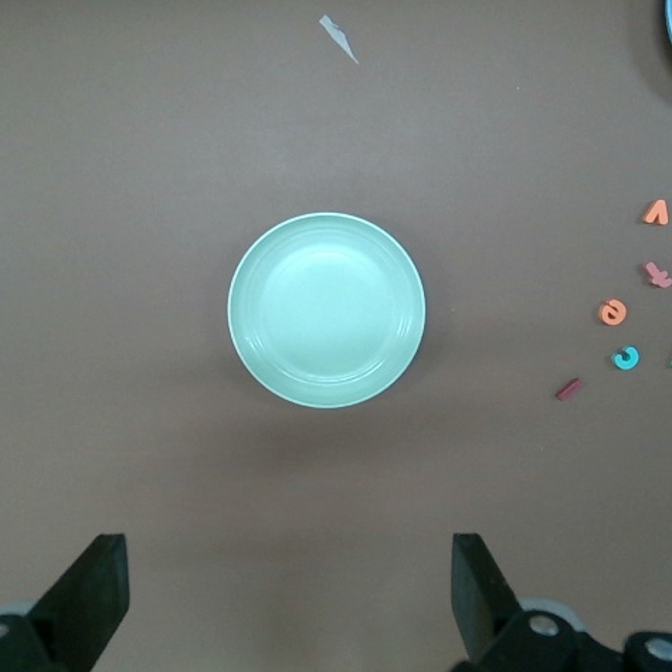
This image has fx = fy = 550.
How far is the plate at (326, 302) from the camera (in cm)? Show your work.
True size ~ 19.6 cm
Edges: (228, 310), (424, 310)
Apparent size = 424 - 228 = 196 px
Distance from the camera = focal length * true size / apparent size = 550 * 19.6 / 196 = 55.0 cm
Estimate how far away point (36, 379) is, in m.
0.592
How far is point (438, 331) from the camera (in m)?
0.579
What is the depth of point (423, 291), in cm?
54.3
